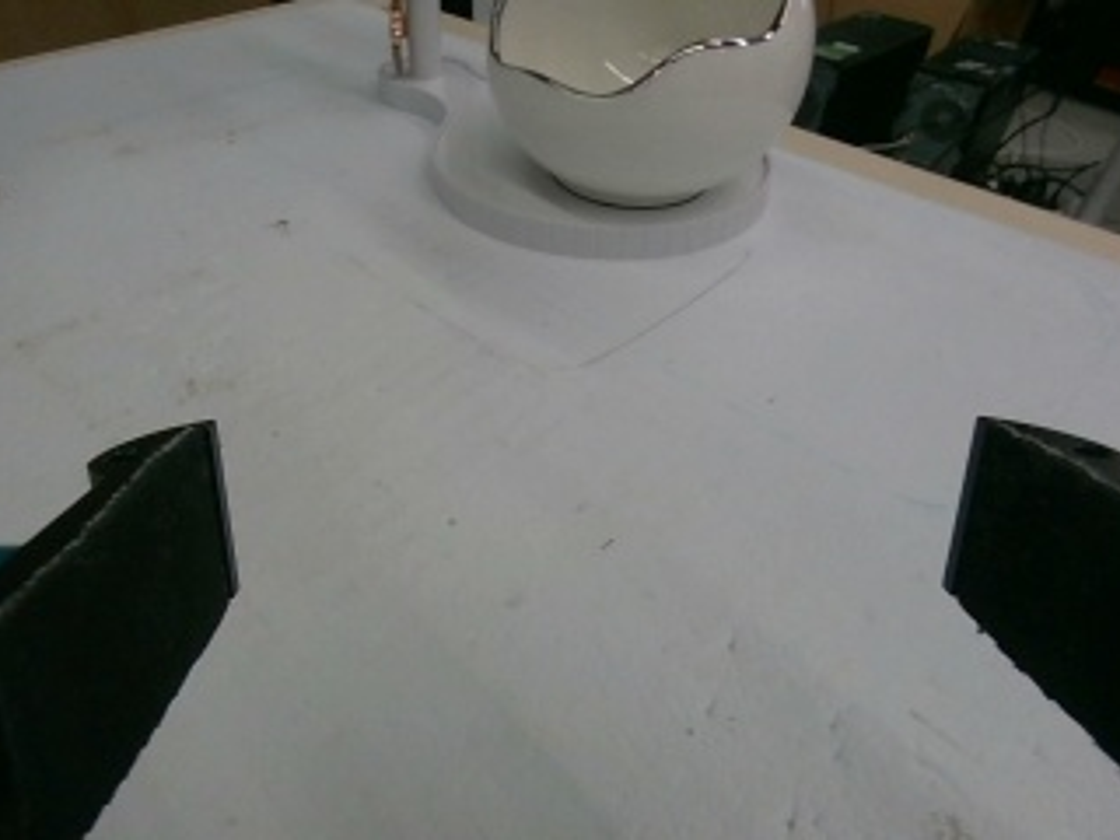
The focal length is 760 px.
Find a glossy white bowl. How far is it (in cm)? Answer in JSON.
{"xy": [649, 89], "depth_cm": 27.1}
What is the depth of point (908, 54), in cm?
152.6
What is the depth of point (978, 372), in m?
0.27
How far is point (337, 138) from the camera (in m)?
0.42
